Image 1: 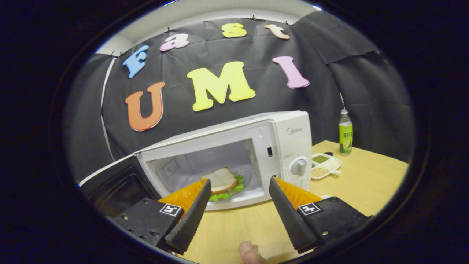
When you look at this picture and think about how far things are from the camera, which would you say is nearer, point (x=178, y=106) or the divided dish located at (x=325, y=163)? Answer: divided dish located at (x=325, y=163)
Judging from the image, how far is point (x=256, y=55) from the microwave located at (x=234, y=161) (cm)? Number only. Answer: 72.5
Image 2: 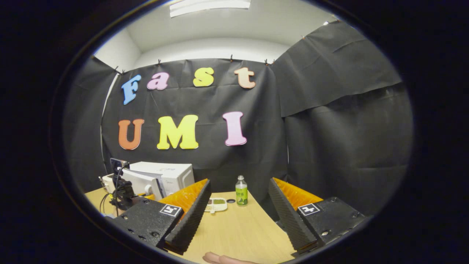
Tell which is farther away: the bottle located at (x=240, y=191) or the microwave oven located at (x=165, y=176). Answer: bottle
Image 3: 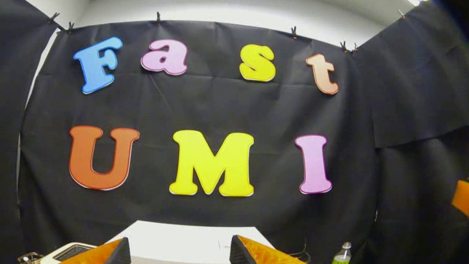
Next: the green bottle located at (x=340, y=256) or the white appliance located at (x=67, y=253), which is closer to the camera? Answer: white appliance
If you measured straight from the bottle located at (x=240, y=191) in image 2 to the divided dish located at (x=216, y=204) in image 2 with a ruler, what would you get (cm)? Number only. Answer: 18.5
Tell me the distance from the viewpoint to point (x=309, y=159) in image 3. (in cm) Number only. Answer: 86.6
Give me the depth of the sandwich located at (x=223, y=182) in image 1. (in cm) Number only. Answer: 31.4
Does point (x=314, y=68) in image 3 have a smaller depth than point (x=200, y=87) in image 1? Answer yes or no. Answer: No.
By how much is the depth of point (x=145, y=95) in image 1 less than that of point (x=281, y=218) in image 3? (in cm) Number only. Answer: 24.6
